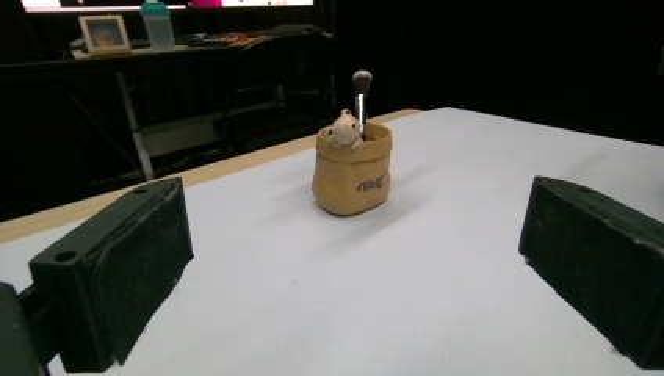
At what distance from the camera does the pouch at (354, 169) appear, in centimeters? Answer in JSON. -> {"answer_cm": 32.6}
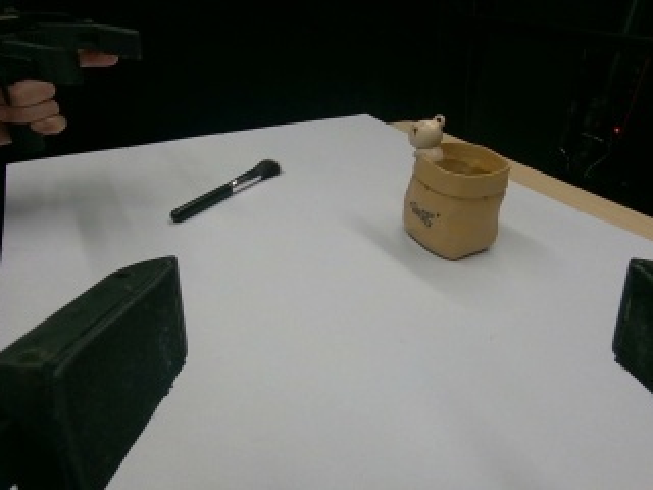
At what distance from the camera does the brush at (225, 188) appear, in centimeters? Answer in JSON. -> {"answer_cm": 46.6}
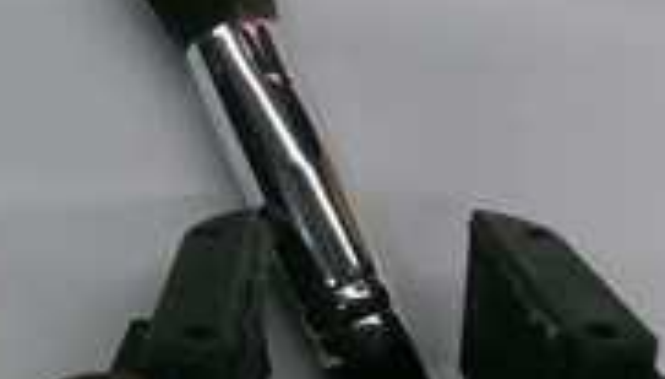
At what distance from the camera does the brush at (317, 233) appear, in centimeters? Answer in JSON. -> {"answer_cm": 9.5}
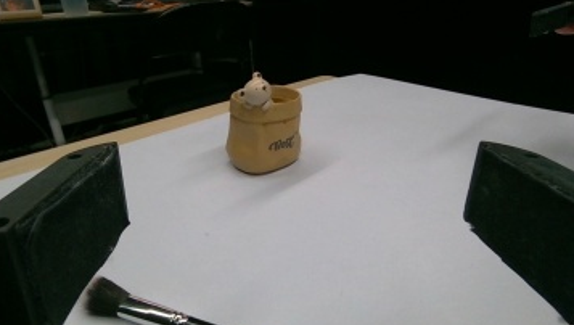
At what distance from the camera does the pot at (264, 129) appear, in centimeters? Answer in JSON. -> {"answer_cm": 35.1}
